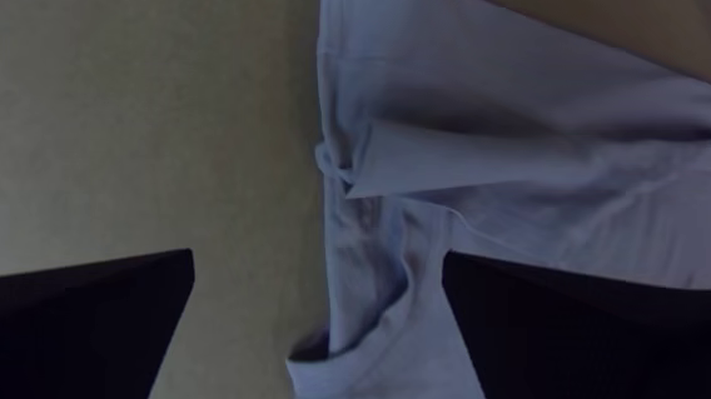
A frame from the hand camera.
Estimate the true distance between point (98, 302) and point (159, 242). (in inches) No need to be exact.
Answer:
6 inches
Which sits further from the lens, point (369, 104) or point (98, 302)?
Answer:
point (369, 104)
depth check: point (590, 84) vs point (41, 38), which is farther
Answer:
point (590, 84)
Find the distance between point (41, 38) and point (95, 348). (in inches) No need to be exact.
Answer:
9 inches
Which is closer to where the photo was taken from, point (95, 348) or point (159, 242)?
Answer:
point (95, 348)
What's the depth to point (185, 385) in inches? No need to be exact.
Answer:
8 inches
